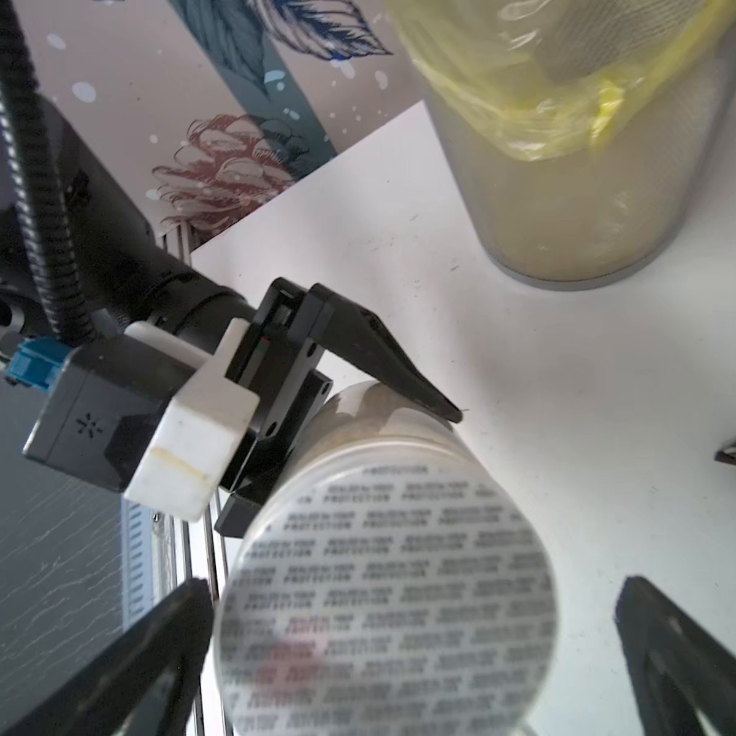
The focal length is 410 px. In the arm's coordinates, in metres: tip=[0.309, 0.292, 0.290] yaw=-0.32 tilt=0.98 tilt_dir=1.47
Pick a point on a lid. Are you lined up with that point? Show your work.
Lid: pixel (383, 606)
Going straight down, the gripper lands at: (421, 598)
Gap right in the image ≈ -0.009 m
Gap up in the image ≈ -0.002 m
Image right, in the arm's axes = (cos(yaw), sin(yaw)) = (cos(-0.32), sin(-0.32)) = (0.949, -0.315)
Image up, in the arm's axes = (-sin(yaw), cos(yaw)) = (0.315, 0.949)
Move = gap right × image right + gap up × image up = -0.009 × (0.949, -0.315) + (-0.002) × (0.315, 0.949) = (-0.009, 0.001) m
New position = tip + move = (0.309, 0.292) + (-0.009, 0.001) = (0.300, 0.293) m
Length of the move = √((-0.009)² + 0.001²) = 0.009 m
Lined up (within 0.02 m)? 0.009 < 0.02, so yes
